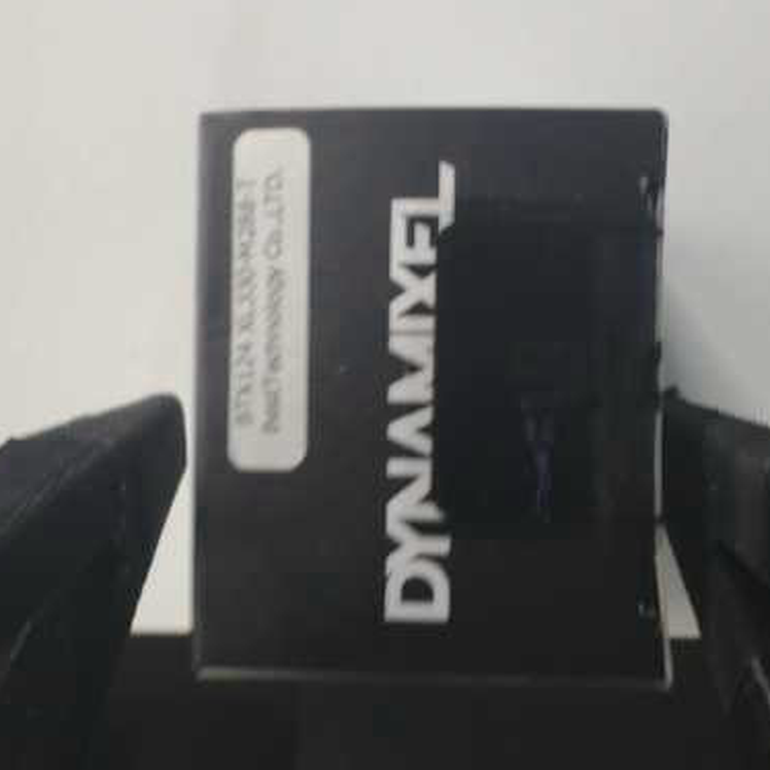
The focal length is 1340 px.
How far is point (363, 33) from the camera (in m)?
0.192
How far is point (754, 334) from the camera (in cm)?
18.8
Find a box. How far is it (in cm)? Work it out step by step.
Pixel: (324, 499)
Endpoints: (431, 110), (431, 680)
Apparent size = 680 - 110 = 570 px
Physical size ≈ 5.5 cm
Depth = focal length · physical size / apparent size = 1340 · 5.5 / 570 = 12.9 cm
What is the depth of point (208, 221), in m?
0.133
